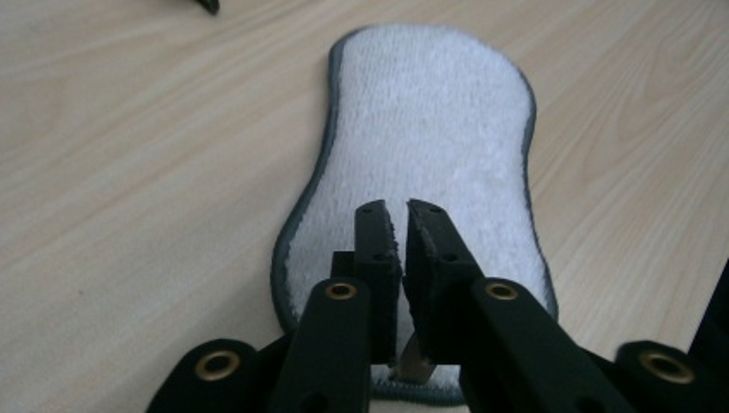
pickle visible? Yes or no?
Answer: No.
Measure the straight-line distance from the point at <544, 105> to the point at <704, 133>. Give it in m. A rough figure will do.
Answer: About 0.10 meters.
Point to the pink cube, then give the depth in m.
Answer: This image doesn't seem to have a pink cube in it.
